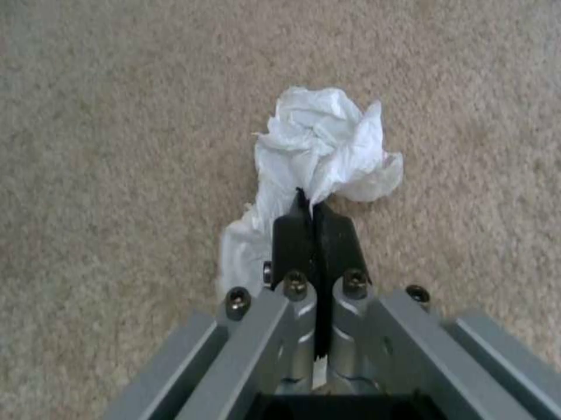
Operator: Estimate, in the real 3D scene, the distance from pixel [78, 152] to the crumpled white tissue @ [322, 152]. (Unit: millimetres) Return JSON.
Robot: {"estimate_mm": 121}
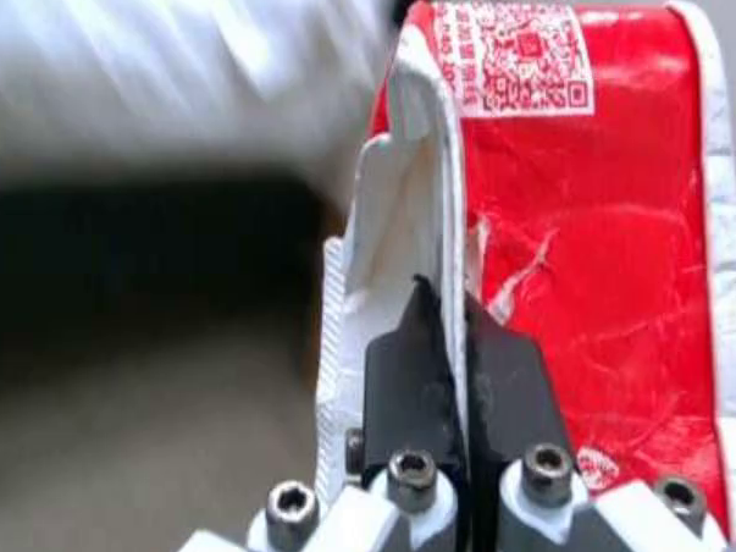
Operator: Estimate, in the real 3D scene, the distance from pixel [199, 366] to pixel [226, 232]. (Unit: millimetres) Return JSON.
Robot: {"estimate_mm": 185}
